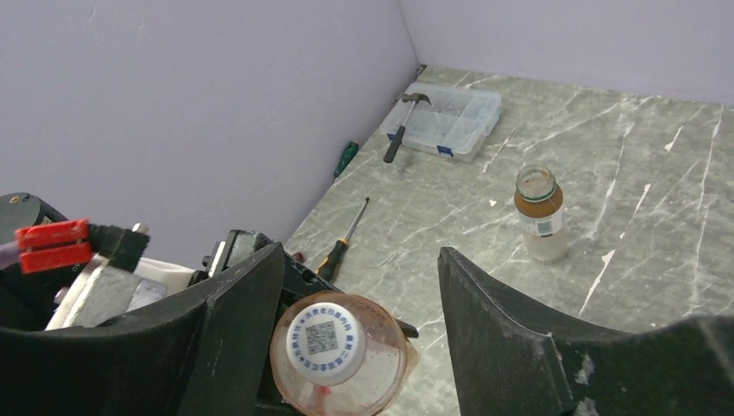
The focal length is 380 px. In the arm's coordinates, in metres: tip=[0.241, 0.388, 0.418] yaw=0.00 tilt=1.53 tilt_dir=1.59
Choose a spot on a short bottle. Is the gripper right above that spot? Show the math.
Short bottle: at (537, 215)
Going straight down, the gripper lands at: (525, 413)
Error right in the picture ≈ 0.074 m
Error up in the picture ≈ 0.173 m
Picture right, in the arm's axes = (cos(yaw), sin(yaw)) = (cos(0.00), sin(0.00)) = (1.000, 0.000)
Picture up, in the arm's axes = (-sin(yaw), cos(yaw)) = (0.000, 1.000)
Move = error right × picture right + error up × picture up = 0.074 × (1.000, 0.000) + 0.173 × (0.000, 1.000) = (0.074, 0.173) m
New position = tip + move = (0.241, 0.388) + (0.074, 0.173) = (0.315, 0.561) m
Distance to move = √(0.074² + 0.173²) = 0.188 m
Lined up (within 0.02 m)? 0.188 ≥ 0.02, so no
